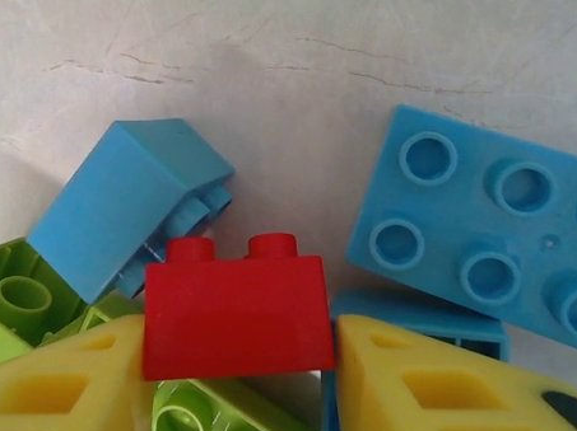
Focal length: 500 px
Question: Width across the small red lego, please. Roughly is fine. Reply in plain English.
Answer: The span of the small red lego from edge to edge is 2 cm.

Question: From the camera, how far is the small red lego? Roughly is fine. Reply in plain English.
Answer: The distance from the camera to the small red lego comes out to 8 cm.

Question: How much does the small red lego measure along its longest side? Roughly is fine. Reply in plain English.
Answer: The overall length of the small red lego works out to 3 cm.

